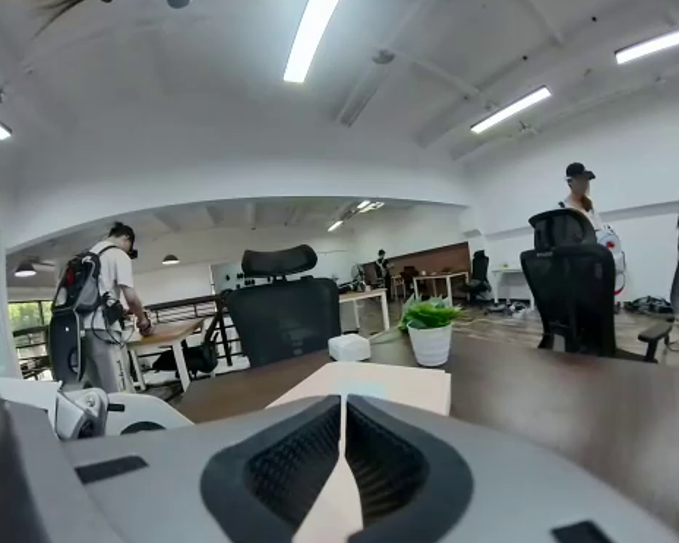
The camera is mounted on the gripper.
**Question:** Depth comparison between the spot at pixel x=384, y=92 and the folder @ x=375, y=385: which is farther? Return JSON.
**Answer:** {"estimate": "spot at pixel x=384, y=92"}

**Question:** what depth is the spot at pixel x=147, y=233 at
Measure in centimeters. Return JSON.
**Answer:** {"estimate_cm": 428.3}

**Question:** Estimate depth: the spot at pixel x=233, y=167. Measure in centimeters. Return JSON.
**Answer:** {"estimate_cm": 254.3}

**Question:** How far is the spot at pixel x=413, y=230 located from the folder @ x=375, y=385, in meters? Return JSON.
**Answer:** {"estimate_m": 5.652}

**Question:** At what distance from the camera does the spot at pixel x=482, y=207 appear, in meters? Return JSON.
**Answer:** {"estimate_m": 3.874}

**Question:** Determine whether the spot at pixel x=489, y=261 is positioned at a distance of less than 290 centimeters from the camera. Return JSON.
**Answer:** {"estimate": false}

